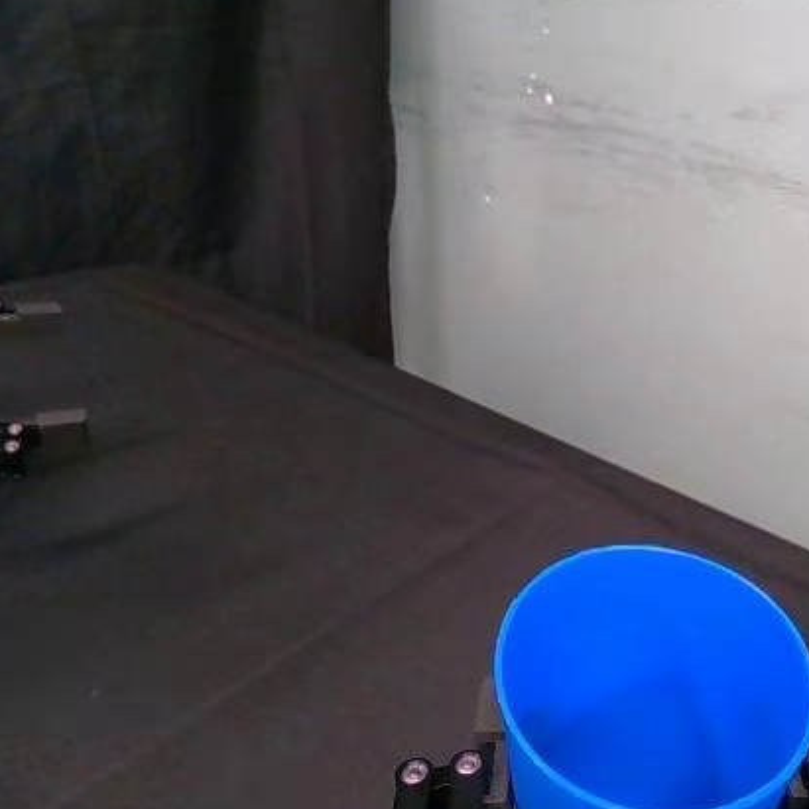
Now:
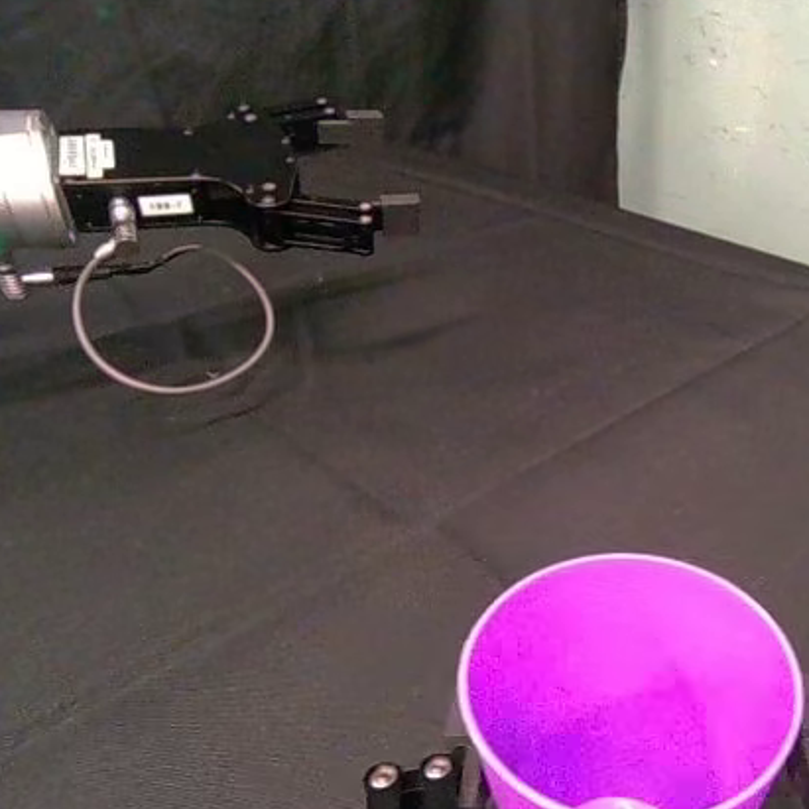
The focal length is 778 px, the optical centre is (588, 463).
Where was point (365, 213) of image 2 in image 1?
[12, 438]
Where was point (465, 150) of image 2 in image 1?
[235, 270]
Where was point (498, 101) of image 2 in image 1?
[270, 223]
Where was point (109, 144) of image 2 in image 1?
out of view
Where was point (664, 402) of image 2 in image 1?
[365, 618]
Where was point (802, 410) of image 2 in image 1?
hidden
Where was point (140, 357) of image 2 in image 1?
out of view
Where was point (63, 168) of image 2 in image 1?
out of view
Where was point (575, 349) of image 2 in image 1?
[286, 548]
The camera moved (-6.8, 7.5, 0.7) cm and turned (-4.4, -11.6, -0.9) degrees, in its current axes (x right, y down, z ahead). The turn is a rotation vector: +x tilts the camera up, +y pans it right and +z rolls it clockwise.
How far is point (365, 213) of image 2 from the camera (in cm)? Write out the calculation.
Match in image 1: (12, 438)
Lens distortion: too large to triangulate
Depth by eye ≈ 35.6 cm
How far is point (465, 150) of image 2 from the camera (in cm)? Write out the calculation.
Match in image 1: (235, 270)
Lens distortion: small
With the camera's turn undone = (235, 270) rotated by (4.4, 11.6, 0.9) degrees = (409, 216)
Shift in y = 216 - 150 = 66 px
Pixels from centre = 216 - 463 = -247 px
Depth = (focal length × move down - pixels from centre × move ahead) / shift = (778 × 7.5 - (-247) × 0.7) / 66 = (5835 - (-172.9)) / 66 = 6007.9 / 66 = 91.0 cm
